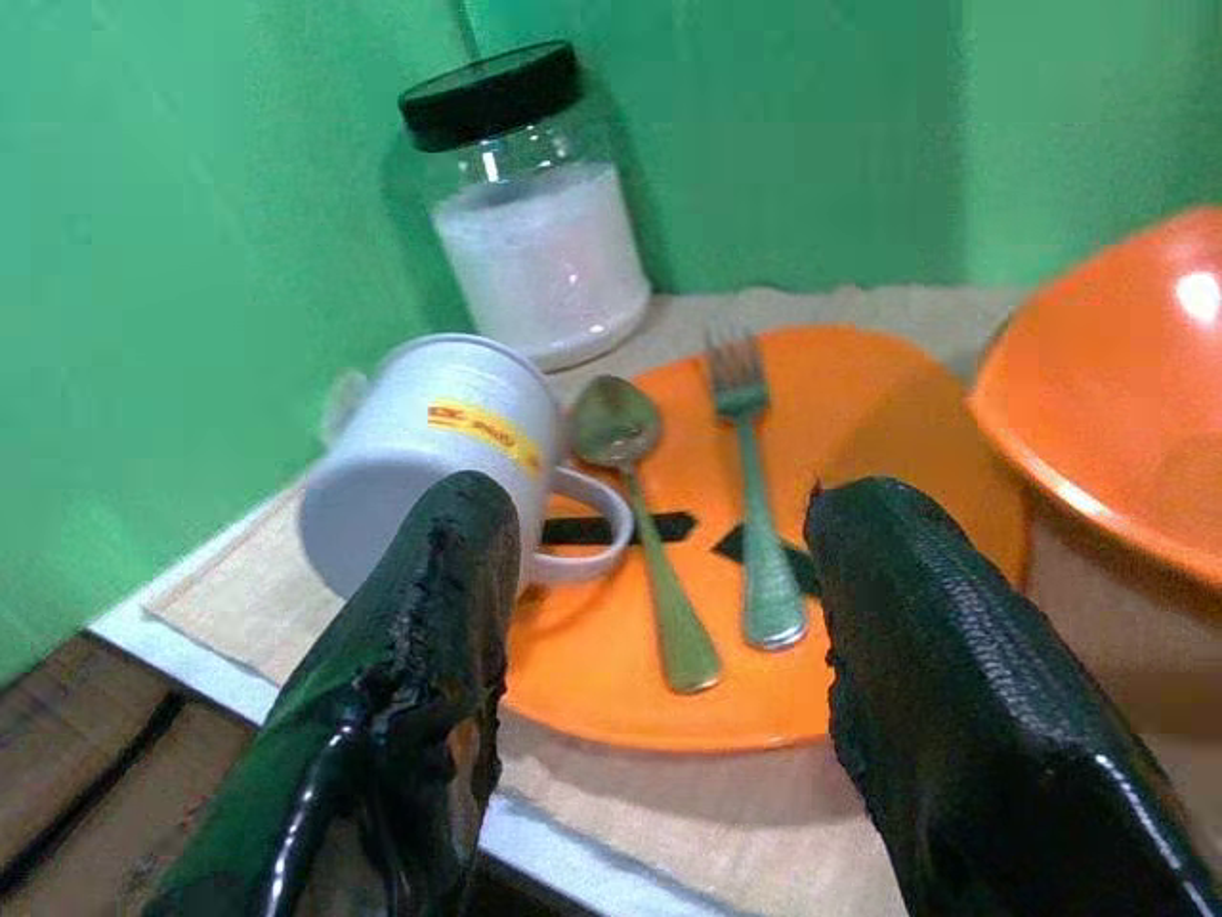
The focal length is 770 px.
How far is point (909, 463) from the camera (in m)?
0.282
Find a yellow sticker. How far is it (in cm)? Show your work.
Location: (472, 421)
Edges: (430, 404), (538, 456)
Apparent size = √((538 - 430)² + (456 - 404)²) = 120 px
Physical size ≈ 4.0 cm
Distance = focal length · physical size / apparent size = 770 · 4.0 / 120 = 25.7 cm
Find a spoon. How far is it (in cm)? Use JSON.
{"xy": [613, 421], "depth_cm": 34.6}
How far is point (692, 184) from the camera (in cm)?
43.9
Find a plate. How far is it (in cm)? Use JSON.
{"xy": [863, 405], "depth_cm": 31.8}
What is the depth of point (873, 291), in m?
0.415
